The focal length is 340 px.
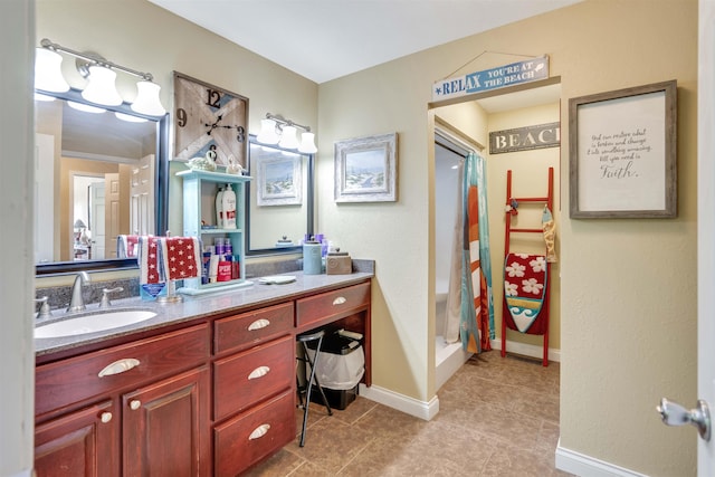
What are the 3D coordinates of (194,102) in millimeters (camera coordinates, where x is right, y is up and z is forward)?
(-914, 767, 1915)

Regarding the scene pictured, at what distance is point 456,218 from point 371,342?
140cm

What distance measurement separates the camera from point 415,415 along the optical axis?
2.25 metres

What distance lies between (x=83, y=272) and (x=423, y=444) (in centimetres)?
195

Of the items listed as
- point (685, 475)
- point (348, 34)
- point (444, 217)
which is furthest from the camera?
point (444, 217)

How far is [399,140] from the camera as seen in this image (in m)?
2.31

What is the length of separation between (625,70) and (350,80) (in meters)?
1.66

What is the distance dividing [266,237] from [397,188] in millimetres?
979

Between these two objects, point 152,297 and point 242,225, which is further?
point 242,225

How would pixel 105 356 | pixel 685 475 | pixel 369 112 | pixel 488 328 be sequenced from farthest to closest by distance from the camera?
pixel 488 328, pixel 369 112, pixel 685 475, pixel 105 356

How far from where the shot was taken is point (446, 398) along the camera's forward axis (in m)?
2.49

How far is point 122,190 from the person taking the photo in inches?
67.1

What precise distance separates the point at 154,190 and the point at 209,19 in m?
1.00

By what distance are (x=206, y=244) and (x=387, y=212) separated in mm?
1184

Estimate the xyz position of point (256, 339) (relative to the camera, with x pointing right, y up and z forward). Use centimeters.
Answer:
(-48, -48, 162)

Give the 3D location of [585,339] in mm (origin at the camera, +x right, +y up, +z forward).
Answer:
(1148, -505, 1710)

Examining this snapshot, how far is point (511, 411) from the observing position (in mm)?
2289

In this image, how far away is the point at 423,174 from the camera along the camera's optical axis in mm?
2219

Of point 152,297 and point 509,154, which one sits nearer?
point 152,297

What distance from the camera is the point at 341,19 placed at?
6.22 feet

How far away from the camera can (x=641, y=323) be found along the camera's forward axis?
158cm

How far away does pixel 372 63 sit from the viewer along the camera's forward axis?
2379mm

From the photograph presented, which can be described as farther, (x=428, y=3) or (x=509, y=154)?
(x=509, y=154)
